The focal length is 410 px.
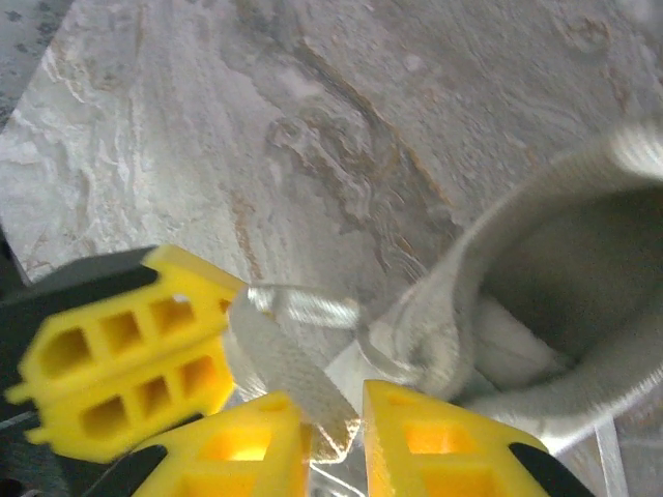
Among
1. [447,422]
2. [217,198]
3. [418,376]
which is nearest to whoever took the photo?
[447,422]

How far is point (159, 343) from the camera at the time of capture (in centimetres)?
10.4

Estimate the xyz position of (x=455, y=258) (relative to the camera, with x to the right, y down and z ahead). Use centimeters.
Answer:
(4.4, 0.3, 14.7)

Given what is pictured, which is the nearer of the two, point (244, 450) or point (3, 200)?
point (244, 450)

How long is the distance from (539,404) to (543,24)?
0.683 ft

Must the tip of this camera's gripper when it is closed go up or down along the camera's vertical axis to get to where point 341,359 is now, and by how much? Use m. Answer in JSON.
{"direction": "down", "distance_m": 0.031}

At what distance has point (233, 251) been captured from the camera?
0.979ft

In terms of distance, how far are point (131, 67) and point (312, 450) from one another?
39.3 cm

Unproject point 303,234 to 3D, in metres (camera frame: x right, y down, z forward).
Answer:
(-0.020, -0.010, 0.275)

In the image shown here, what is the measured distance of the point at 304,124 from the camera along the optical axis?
282mm

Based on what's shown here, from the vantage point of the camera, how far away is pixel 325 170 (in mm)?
272

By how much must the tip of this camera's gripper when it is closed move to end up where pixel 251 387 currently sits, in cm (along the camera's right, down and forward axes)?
(-2.1, -0.1, 0.7)

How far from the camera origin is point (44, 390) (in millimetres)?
91

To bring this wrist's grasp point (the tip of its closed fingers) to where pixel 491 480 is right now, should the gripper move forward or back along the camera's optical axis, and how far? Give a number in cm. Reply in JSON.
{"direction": "back", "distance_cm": 3.5}

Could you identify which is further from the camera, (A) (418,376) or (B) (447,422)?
(A) (418,376)

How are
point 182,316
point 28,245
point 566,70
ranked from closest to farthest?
1. point 182,316
2. point 566,70
3. point 28,245

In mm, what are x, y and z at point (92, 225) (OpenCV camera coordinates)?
(-220, -22, 368)

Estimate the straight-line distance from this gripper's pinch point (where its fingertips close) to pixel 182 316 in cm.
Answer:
5.0

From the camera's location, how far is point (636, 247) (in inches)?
5.89

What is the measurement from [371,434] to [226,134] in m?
0.28

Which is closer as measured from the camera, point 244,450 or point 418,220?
point 244,450

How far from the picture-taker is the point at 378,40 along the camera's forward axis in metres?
0.26

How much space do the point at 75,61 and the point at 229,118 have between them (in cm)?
21.8

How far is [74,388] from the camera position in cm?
9.4

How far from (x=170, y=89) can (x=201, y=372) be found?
0.30 meters

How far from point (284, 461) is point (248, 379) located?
0.04 metres

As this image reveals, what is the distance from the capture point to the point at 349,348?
246 millimetres
